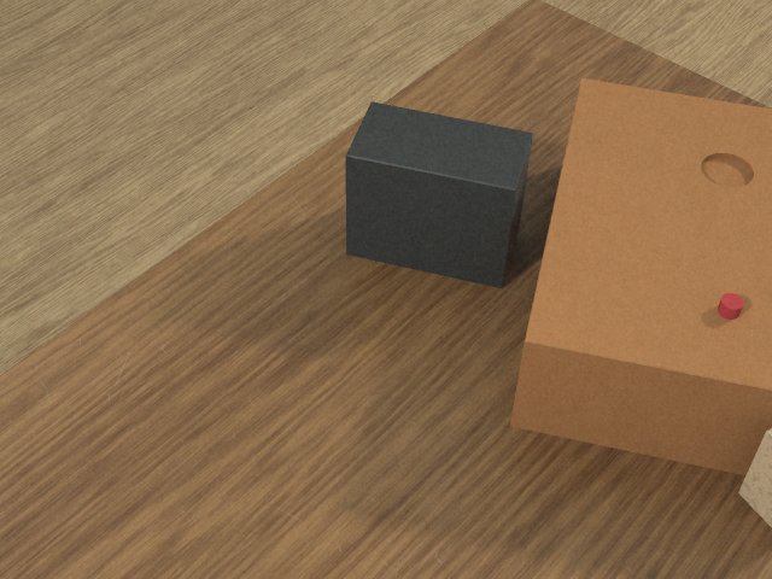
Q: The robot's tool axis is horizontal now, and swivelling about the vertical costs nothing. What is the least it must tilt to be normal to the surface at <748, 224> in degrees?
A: 90
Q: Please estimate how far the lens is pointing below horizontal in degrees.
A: 47
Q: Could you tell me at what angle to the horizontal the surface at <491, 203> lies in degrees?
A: 90
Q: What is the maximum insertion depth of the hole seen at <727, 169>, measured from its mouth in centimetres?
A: 0.4
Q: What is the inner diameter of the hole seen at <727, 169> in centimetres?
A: 2.9
